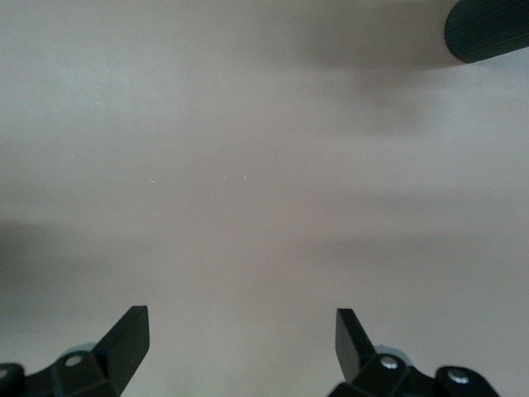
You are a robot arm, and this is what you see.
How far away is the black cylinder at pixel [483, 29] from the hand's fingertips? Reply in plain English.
Measured at the fingertips, my distance to the black cylinder at pixel [483, 29] is 17.7 inches.
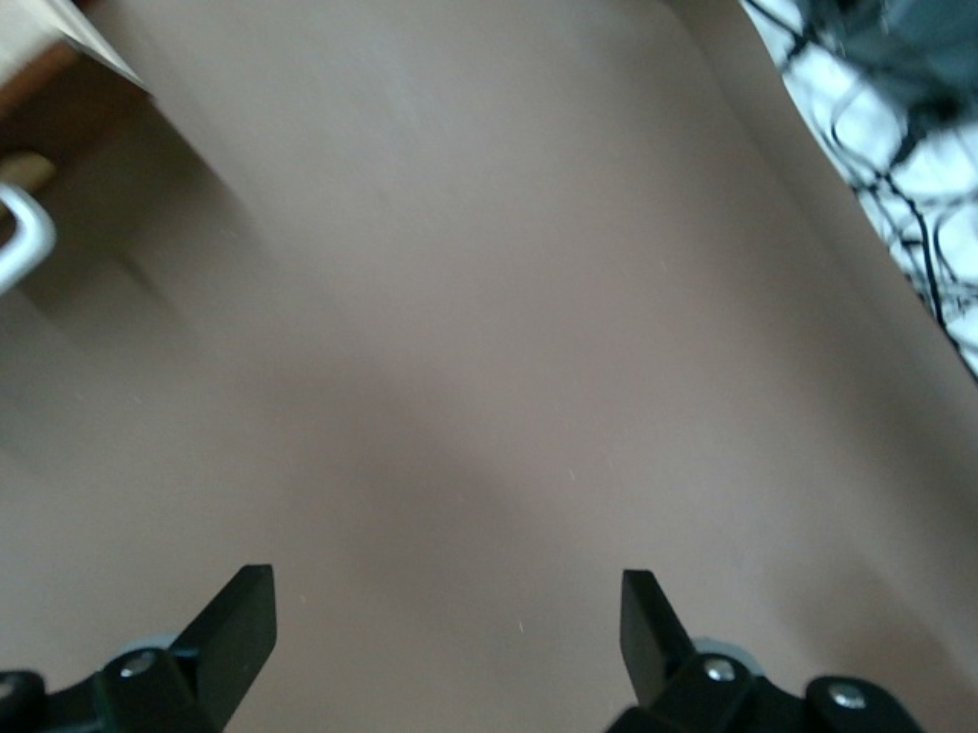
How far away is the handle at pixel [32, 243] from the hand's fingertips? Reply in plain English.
Measured at the fingertips, my distance to the handle at pixel [32, 243] is 11.6 inches.
